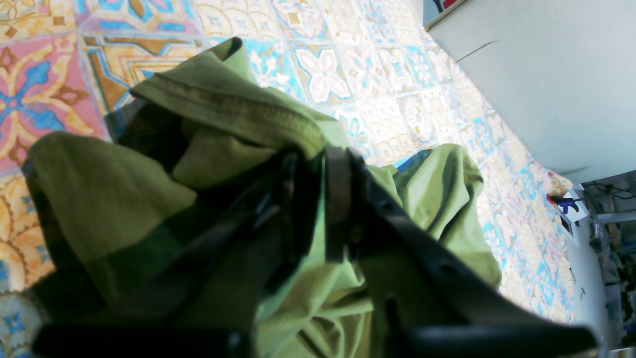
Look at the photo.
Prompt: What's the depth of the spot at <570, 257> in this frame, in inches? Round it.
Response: 31 inches

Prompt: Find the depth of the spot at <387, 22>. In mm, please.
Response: 472 millimeters

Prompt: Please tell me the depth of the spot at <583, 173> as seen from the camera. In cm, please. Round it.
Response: 81 centimeters

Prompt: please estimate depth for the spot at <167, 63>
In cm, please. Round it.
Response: 22 centimeters

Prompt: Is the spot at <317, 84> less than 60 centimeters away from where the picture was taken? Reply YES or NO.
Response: YES

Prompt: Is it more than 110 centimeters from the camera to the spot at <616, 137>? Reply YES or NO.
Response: NO

